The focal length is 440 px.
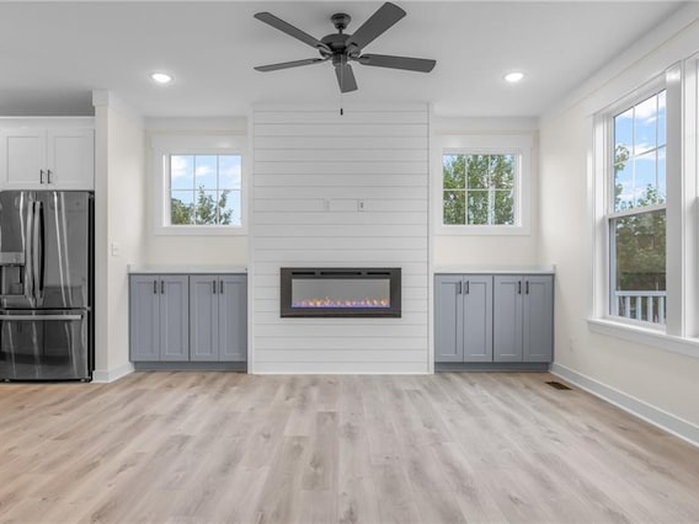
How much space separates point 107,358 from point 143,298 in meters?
0.69

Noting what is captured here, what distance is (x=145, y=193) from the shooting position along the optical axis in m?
5.00

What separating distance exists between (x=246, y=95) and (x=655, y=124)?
134 inches

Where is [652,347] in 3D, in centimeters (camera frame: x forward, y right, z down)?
(309, 209, 59)

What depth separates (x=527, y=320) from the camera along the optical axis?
457cm

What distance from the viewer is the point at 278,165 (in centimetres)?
448

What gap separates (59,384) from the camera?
4.01 meters

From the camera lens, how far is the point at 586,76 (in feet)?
12.6

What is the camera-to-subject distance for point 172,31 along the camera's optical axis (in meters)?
3.03

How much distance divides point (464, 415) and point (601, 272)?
1792 millimetres

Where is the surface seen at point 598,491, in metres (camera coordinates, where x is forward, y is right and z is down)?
(2.12, 1.18, 1.09)

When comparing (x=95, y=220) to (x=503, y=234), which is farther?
(x=503, y=234)

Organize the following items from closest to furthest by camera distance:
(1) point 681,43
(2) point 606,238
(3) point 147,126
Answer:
(1) point 681,43 < (2) point 606,238 < (3) point 147,126

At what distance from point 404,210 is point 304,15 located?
7.04ft

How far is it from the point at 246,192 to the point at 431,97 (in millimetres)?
2237

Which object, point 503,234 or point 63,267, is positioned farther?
point 503,234

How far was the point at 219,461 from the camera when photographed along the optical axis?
2418mm

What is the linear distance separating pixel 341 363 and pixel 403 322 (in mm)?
743

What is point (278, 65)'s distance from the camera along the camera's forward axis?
2.97m

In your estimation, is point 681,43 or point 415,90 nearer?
point 681,43

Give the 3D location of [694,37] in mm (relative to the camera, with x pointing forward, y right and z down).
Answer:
(2727, 2094, -1363)

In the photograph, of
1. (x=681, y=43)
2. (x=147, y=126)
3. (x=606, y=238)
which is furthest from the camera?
(x=147, y=126)

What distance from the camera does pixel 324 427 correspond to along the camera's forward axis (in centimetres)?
295
